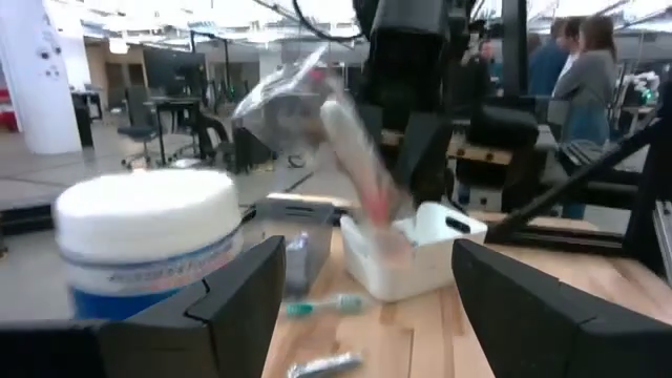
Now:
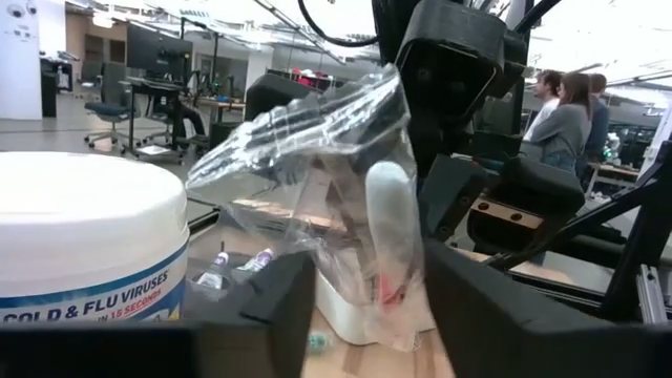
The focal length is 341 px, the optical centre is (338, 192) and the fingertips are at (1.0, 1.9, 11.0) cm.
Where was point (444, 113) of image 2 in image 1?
[414, 81]
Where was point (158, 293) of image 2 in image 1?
[224, 259]
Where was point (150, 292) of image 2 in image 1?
[222, 257]
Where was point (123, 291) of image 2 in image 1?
[198, 258]
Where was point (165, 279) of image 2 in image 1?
[230, 249]
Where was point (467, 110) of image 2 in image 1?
[433, 76]
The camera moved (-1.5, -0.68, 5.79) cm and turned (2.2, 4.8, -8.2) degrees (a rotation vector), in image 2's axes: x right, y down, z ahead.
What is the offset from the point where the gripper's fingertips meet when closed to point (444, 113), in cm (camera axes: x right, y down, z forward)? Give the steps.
In image 1: (414, 81)
Lens distortion: small
With the camera's turn undone = (414, 81) rotated by (-2.2, -4.8, 8.2) degrees = (398, 107)
Disparity in x = 398 − 444 = -46 px
Pixels from centre = 398 − 338 = 60 px
Depth = (focal length × move right − pixels from centre × move ahead) / disparity = (341 × (-1.5) − 60 × 5.79) / (-46) = (-511.5 − 347.4) / (-46) = -858.9 / (-46) = 18.7 cm
Right of the camera = (x − centre x) × depth / focal length = (444 − 338) × 18.7 / 341 = 5.8 cm
Down from the camera = (y − centre y) × depth / focal length = (113 − 192) × 18.7 / 341 = -4.3 cm
From the fingertips = (right, down, depth) − fingertips = (5.8, -4.3, 18.7) − (1.0, 1.9, 11.0) = (4.8, -6.2, 7.7) cm
Would the fingertips close on that exact spot? no
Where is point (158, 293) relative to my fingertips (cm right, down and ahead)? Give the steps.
In image 1: (224, 259)
Lens distortion: small
With the camera's turn undone = (224, 259) rotated by (-2.2, -4.8, 8.2) degrees = (180, 255)
Disparity in y = 255 − 293 = -38 px
Pixels from centre = 255 − 192 = 63 px
Depth = (focal length × move down − pixels from centre × move ahead) / disparity = (341 × (-0.68) − 63 × 5.79) / (-38) = (-231.88 − 364.77) / (-38) = -596.65 / (-38) = 15.7 cm
Right of the camera = (x − centre x) × depth / focal length = (158 − 338) × 15.7 / 341 = -8.3 cm
Down from the camera = (y − centre y) × depth / focal length = (293 − 192) × 15.7 / 341 = 4.7 cm
From the fingertips = (right, down, depth) − fingertips = (-8.3, 4.7, 15.7) − (1.0, 1.9, 11.0) = (-9.3, 2.8, 4.7) cm
Would the fingertips close on that exact spot? no
